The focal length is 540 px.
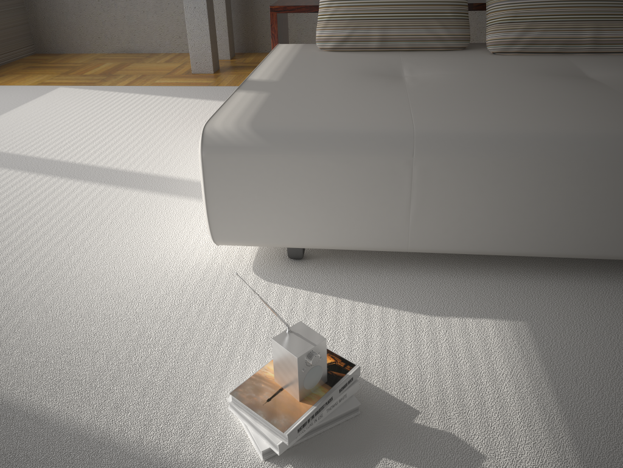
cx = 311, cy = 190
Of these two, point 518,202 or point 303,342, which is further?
point 518,202

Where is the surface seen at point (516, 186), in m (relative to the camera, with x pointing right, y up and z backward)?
(0.63, 0.01, -1.65)

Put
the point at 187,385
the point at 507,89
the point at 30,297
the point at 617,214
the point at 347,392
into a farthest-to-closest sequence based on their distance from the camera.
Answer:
1. the point at 507,89
2. the point at 30,297
3. the point at 617,214
4. the point at 187,385
5. the point at 347,392

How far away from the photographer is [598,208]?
64.8 inches

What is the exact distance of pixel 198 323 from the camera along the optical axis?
1.64 m

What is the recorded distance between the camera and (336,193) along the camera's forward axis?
1.72 metres

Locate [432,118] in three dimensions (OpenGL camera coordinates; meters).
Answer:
(0.39, 0.23, -1.74)

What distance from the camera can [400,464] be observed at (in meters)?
1.19

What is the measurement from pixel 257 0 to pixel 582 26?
11.6ft

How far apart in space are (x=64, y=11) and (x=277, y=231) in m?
4.95

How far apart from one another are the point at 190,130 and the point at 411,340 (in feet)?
7.24

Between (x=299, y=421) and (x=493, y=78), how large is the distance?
1.60 metres

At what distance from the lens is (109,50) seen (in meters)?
5.73

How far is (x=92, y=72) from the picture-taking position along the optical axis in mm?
4896

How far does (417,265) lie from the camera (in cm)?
190

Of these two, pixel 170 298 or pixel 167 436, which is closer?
pixel 167 436

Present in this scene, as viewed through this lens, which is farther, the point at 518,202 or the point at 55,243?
the point at 55,243

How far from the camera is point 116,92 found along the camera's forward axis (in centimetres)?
421

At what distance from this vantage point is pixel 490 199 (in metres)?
1.67

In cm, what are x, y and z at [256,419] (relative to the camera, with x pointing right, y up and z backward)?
(-13, -52, -122)

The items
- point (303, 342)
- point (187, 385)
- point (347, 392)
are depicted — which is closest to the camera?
point (303, 342)

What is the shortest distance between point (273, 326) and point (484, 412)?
635mm

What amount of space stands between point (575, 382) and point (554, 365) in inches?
2.7
